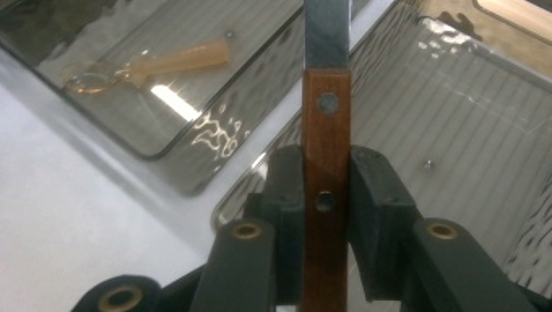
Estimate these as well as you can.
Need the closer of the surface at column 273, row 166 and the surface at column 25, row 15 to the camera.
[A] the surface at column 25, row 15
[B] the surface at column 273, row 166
B
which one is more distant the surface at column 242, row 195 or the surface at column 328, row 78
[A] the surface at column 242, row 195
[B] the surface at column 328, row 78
A
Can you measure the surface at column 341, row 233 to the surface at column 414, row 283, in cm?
2.4 cm
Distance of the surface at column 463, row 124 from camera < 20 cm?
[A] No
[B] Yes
A
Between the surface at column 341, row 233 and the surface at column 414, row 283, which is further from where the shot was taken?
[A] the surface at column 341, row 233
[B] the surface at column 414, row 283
A
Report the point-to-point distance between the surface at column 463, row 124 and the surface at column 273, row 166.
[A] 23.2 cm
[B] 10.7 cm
A
